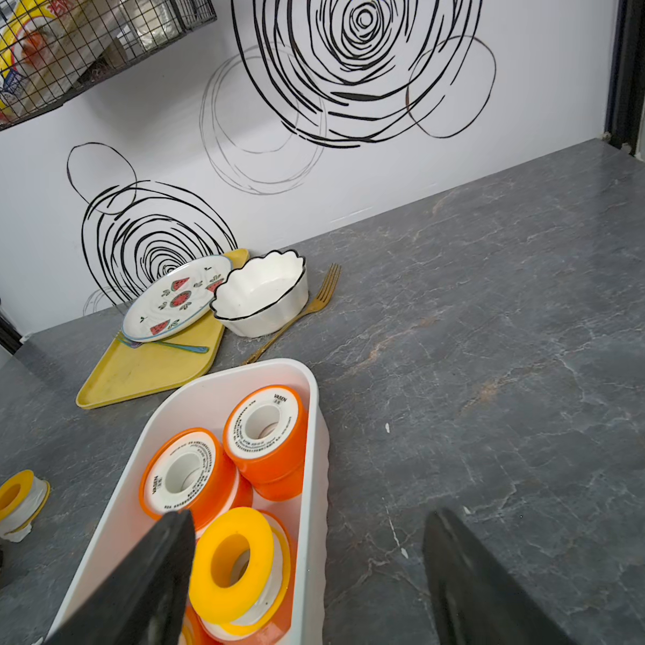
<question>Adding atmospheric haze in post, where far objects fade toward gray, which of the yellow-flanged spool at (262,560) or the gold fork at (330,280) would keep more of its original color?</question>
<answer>the yellow-flanged spool</answer>
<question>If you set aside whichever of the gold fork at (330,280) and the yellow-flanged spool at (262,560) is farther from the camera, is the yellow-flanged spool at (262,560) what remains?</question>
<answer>yes</answer>
